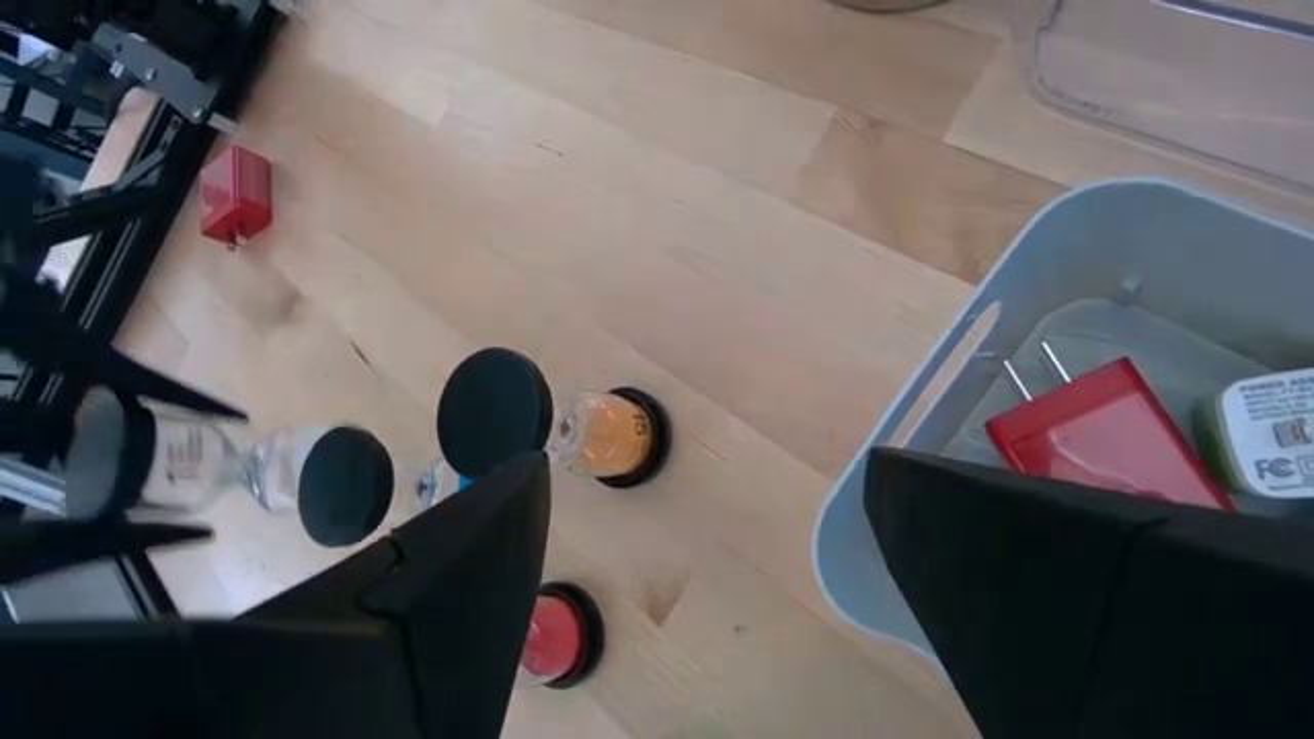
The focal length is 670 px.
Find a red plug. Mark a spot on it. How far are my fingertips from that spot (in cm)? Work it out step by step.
Where the fingertips would meet: pixel (719, 481), depth ≈ 10.9 cm
Red plug: pixel (235, 175), depth ≈ 47.6 cm
Forward = object depth − fingertip depth = 47.6 − 10.9 = 36.7 cm
Right of the fingertips ≈ -31.4 cm
Down from the fingertips ≈ -15.8 cm
Distance = √(forward² + right² + down²) = √(36.7² + (-31.4)² + (-15.8)²) = 50.8 cm
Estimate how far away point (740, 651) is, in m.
0.270
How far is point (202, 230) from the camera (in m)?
0.485
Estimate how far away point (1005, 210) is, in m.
0.254
